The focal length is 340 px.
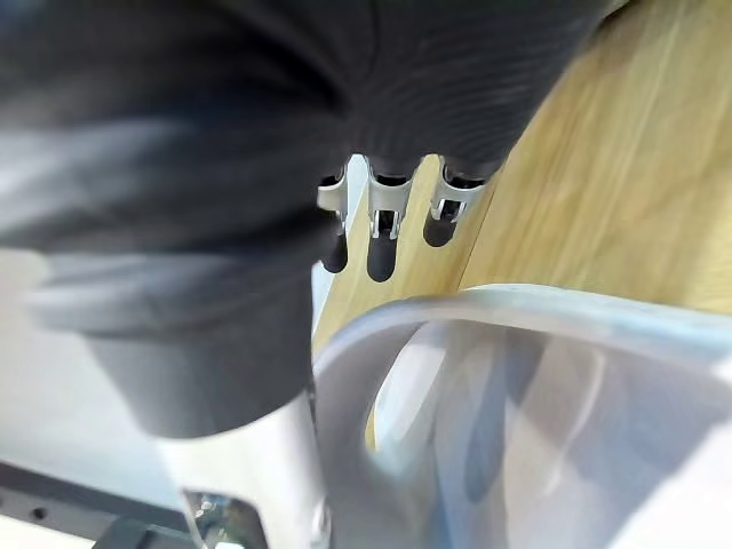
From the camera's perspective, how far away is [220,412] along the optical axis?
5.5 cm

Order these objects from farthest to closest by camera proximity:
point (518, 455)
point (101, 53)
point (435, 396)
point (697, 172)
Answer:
1. point (435, 396)
2. point (518, 455)
3. point (697, 172)
4. point (101, 53)

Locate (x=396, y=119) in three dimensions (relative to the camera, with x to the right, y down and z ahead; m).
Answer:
(0.007, -0.030, 0.061)

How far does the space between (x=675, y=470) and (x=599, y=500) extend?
0.023 m

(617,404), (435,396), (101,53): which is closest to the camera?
(101,53)

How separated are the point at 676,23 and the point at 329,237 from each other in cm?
11.7

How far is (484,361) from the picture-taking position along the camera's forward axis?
5.58 inches

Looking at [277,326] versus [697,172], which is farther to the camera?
[697,172]

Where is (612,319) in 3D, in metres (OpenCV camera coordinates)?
(0.064, 0.008, 0.085)

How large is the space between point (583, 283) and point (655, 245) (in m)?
0.022

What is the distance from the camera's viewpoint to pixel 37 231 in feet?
0.138

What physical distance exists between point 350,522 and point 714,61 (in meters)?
0.184

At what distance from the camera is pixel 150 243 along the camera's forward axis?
4.5 cm

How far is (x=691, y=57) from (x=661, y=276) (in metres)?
0.057

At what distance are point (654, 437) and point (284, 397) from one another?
10.3cm

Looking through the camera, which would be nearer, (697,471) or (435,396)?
(697,471)

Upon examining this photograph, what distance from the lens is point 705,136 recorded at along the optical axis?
7.7 cm

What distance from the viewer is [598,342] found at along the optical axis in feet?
0.294

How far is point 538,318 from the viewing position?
0.098m

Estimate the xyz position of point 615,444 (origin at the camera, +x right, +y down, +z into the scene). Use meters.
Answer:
(0.078, 0.047, 0.103)

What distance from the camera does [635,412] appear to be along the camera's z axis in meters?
0.098

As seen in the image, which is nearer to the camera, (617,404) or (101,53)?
(101,53)

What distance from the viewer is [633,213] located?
0.093 m
